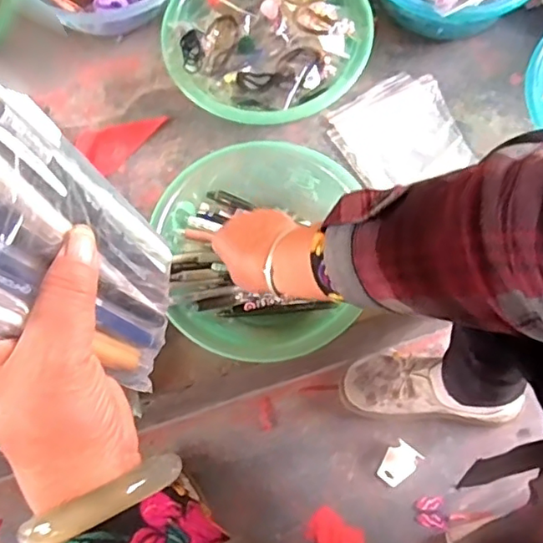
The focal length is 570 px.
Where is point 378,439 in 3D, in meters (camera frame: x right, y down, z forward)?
(0.146, 0.233, 0.769)

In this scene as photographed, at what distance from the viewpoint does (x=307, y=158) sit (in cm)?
63.7

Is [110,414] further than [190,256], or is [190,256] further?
[190,256]

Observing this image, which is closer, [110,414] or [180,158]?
[110,414]

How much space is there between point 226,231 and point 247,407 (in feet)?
1.123

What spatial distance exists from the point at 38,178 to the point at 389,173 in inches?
20.43

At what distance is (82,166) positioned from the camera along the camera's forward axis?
0.910 feet

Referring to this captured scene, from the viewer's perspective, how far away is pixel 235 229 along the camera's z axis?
0.528 metres

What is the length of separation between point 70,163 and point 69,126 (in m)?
0.505

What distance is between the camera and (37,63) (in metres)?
0.763

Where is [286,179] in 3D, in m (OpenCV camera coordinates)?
(0.016, -0.103, 0.668)

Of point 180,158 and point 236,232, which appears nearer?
point 236,232

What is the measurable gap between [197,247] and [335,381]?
29.7 centimetres

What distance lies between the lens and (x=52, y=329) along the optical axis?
8.89 inches

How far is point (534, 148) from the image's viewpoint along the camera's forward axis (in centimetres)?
32.9

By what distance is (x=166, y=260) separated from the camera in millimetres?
341

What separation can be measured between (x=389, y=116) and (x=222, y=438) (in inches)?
18.48

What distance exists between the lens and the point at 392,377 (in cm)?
74.4

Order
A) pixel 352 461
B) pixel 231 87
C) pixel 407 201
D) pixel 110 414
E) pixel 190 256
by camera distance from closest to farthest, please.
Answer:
pixel 110 414 < pixel 407 201 < pixel 190 256 < pixel 231 87 < pixel 352 461

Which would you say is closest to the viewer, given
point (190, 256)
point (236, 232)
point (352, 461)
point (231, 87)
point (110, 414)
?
point (110, 414)

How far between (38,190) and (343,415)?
24.76 inches

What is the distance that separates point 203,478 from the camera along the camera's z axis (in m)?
0.751

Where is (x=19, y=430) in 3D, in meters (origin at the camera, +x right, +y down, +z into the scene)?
(-0.100, 0.064, 0.221)
